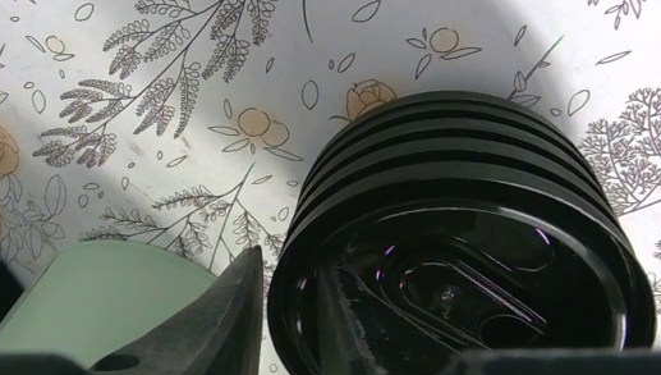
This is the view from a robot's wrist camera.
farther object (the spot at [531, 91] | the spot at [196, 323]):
the spot at [531, 91]
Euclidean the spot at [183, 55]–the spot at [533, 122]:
0.103 m
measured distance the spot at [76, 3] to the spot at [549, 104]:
0.144 m
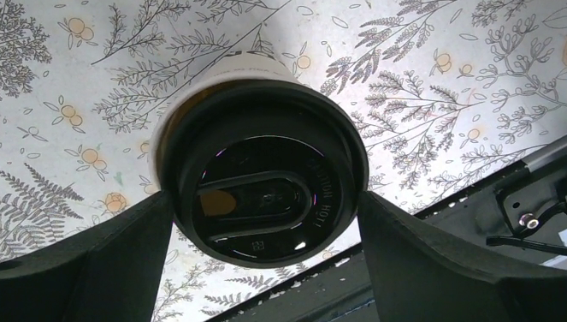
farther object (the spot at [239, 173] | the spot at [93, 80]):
the spot at [93, 80]
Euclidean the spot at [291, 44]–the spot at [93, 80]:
0.138 m
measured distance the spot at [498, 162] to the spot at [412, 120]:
0.089 m
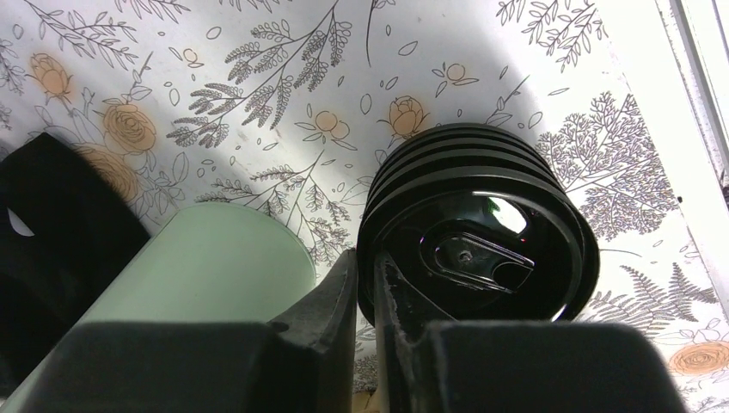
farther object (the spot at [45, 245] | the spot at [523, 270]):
the spot at [45, 245]
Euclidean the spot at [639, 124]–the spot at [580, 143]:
0.025 m
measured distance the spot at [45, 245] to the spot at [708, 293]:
0.384 m
